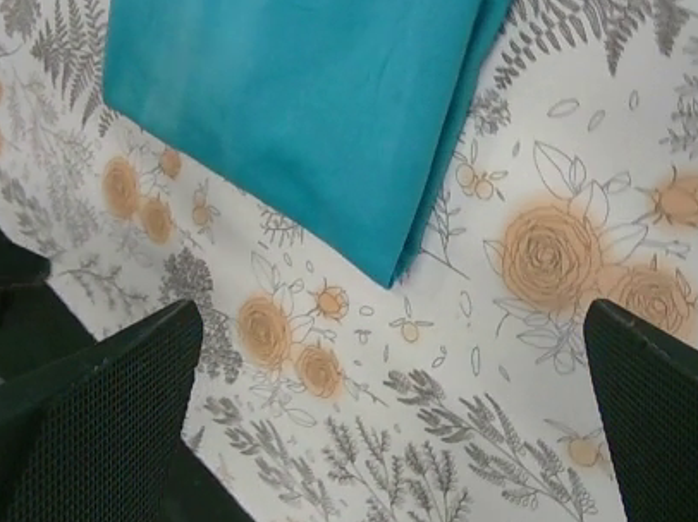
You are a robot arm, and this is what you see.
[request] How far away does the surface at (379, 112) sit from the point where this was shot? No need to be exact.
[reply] 27 centimetres
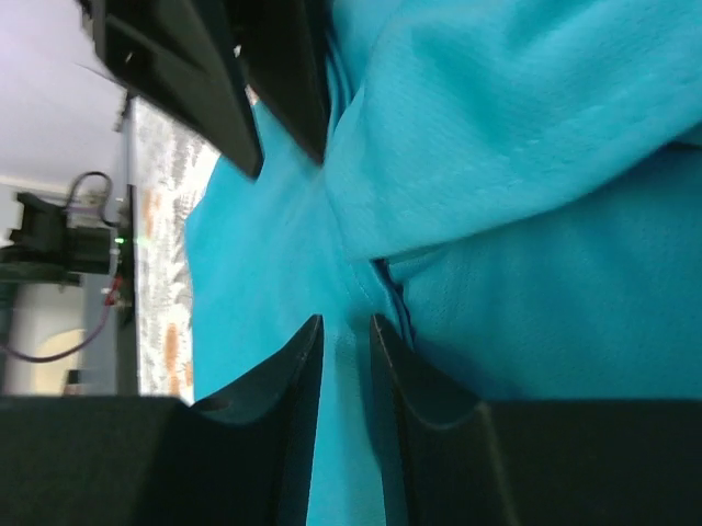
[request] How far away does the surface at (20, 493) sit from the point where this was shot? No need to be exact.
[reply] 3 centimetres
